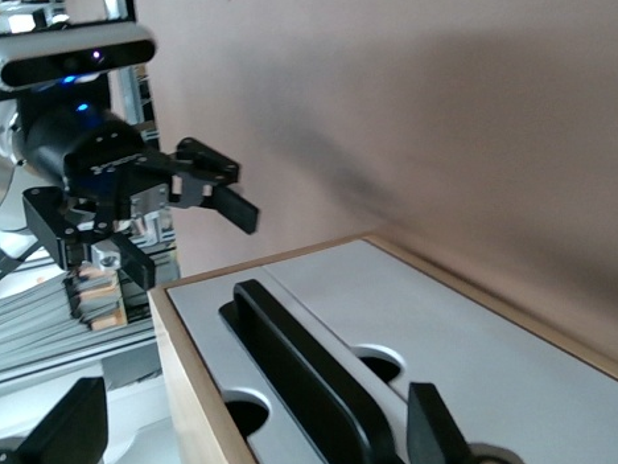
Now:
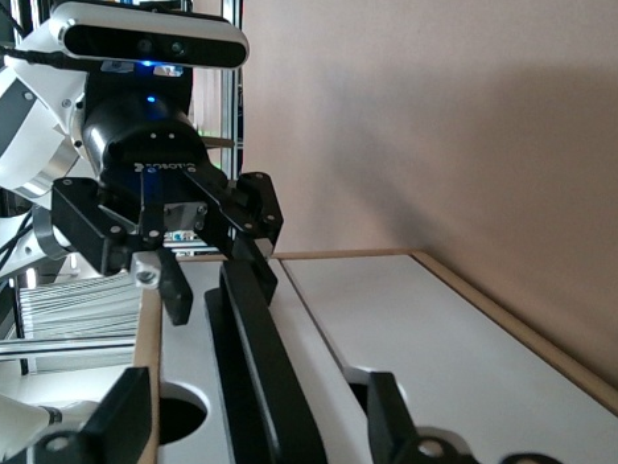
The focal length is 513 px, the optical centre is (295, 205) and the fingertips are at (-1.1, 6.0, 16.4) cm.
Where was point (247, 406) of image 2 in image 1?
[303, 397]
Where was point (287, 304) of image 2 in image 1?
[286, 303]
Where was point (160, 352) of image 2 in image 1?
[206, 365]
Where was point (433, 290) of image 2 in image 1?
[394, 268]
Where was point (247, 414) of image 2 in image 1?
[305, 403]
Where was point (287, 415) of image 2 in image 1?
[356, 401]
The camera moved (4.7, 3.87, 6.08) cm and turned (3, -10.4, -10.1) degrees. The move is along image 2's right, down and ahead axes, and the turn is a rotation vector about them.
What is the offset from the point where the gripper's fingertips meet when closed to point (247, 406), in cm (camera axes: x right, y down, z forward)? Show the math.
Same point in image 1: (303, 397)
Lens distortion: small
Corrected for the turn = (303, 397) rotated by (-3, 10.4, 10.1) degrees = (360, 438)
Disparity in x = 360 - 247 = 113 px
Pixels from centre = 360 - 295 = 65 px
Depth = (focal length * move right - pixels from centre * move ahead) / disparity = (513 * 4.7 - 65 * 6.08) / 113 = (2411.1 - 395.2) / 113 = 2015.9 / 113 = 17.8 cm
Right of the camera = (x - centre x) * depth / focal length = (247 - 295) * 17.8 / 513 = -1.7 cm
Down from the camera = (y - centre y) * depth / focal length = (406 - 205) * 17.8 / 513 = 7.0 cm
Offset = (right, down, depth) - fingertips = (-1.7, 7.0, 17.8) - (-1.1, 6.0, 16.4) = (-0.6, 1.0, 1.4) cm
Is that point where the fingertips would close? maybe
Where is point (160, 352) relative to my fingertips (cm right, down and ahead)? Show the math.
Same point in image 1: (206, 365)
Lens distortion: small
Corrected for the turn = (206, 365) rotated by (-3, 10.4, 10.1) degrees = (270, 381)
Disparity in x = 270 - 160 = 110 px
Pixels from centre = 270 - 295 = -25 px
Depth = (focal length * move right - pixels from centre * move ahead) / disparity = (513 * 4.7 - (-25) * 6.08) / 110 = (2411.1 - (-152)) / 110 = 2563.1 / 110 = 23.3 cm
Right of the camera = (x - centre x) * depth / focal length = (160 - 295) * 23.3 / 513 = -6.1 cm
Down from the camera = (y - centre y) * depth / focal length = (352 - 205) * 23.3 / 513 = 6.7 cm
Offset = (right, down, depth) - fingertips = (-6.1, 6.7, 23.3) - (-1.1, 6.0, 16.4) = (-5.0, 0.7, 6.9) cm
Is that point where the fingertips would close? no
